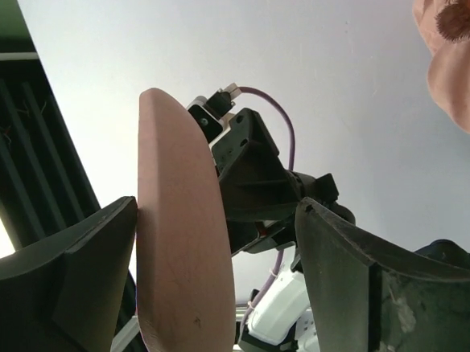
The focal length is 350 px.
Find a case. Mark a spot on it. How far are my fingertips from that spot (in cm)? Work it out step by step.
Where the fingertips would meet: pixel (214, 205), depth ~ 14.9 cm
Case: pixel (183, 232), depth ~ 13.0 cm
Forward = object depth - fingertip depth = 13.0 - 14.9 = -1.9 cm
Right of the fingertips ~ -1.1 cm
Down from the fingertips ~ 0.8 cm
Straight-line distance = sqrt(forward**2 + right**2 + down**2) = sqrt((-1.9)**2 + (-1.1)**2 + 0.8**2) = 2.3 cm
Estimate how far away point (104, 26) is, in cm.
80.3
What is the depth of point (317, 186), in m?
0.372
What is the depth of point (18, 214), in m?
2.513
